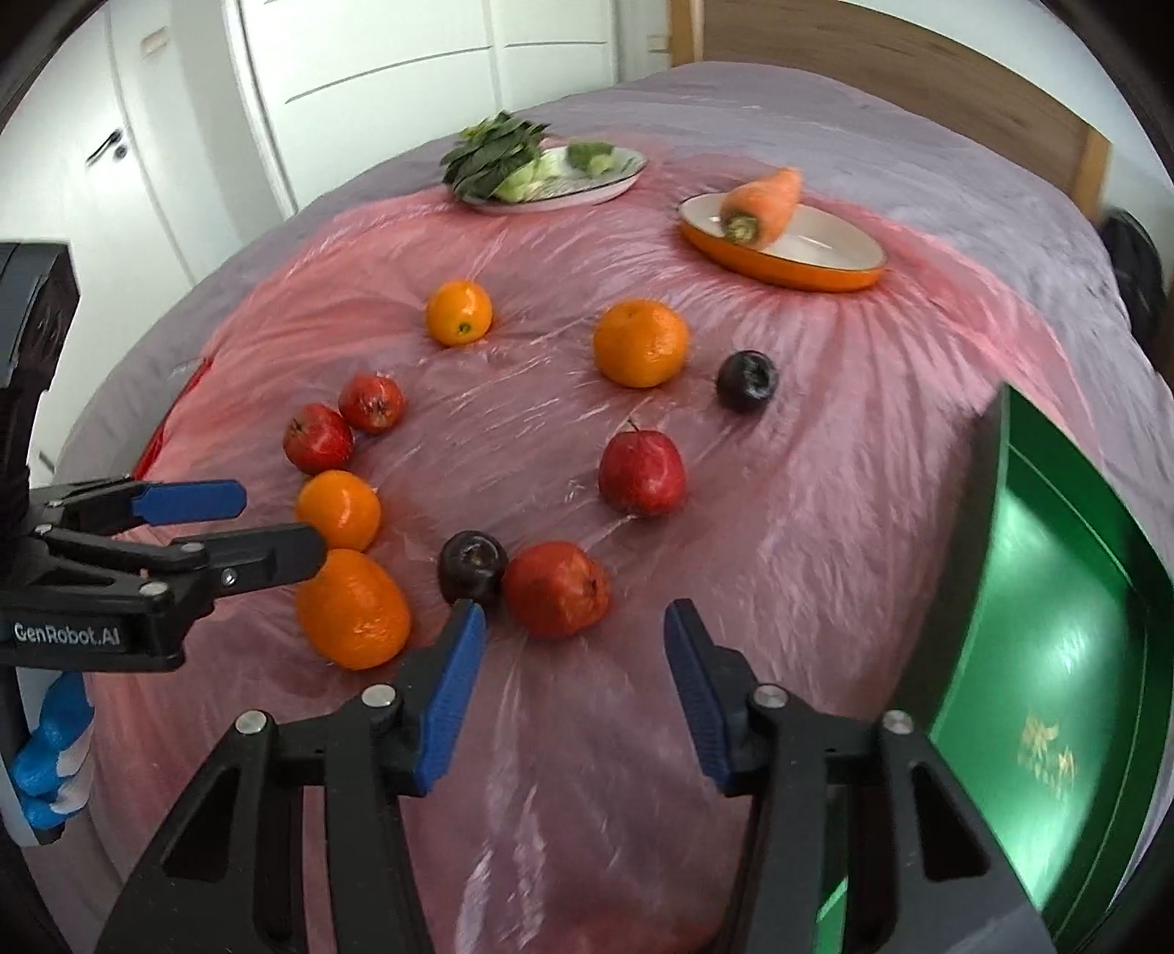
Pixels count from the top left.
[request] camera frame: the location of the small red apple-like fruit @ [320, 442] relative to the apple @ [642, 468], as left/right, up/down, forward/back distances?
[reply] 14.0 cm left, then 1.5 cm up, then 3.2 cm forward
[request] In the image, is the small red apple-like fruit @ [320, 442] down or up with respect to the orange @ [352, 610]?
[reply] Up
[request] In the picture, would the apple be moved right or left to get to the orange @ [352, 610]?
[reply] Left
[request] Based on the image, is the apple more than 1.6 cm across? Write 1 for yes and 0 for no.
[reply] 1
